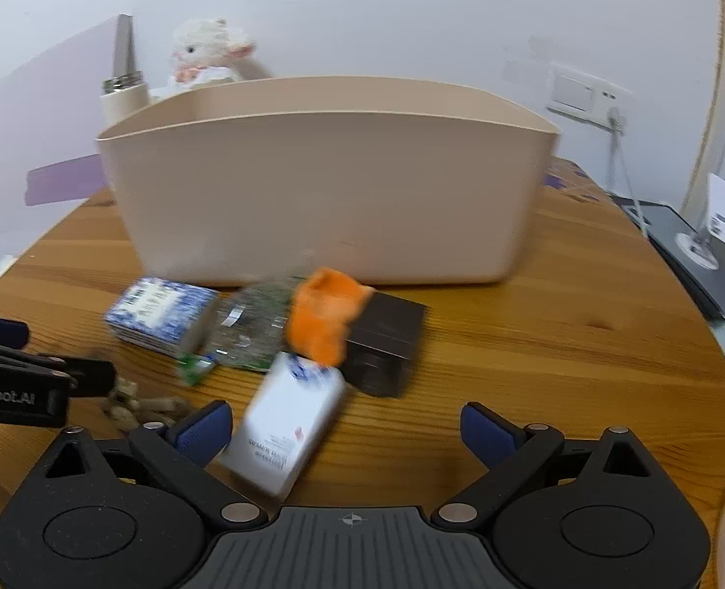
For the white box at (286,425) and the wall socket at (581,94), whose distance to the camera is larger? Use a full sentence.
Answer: Ranking the white box at (286,425) and the wall socket at (581,94) by depth, the farther comes out as the wall socket.
Give me the direct distance from the white box at (286,425) to point (487,97). Use a full sentence.
Answer: Measured in 3D, the distance from the white box at (286,425) to point (487,97) is 0.321 meters.
Find the depth of point (487,97). Use a full sentence.
Answer: Seen from the camera, point (487,97) lies at a depth of 0.297 meters.
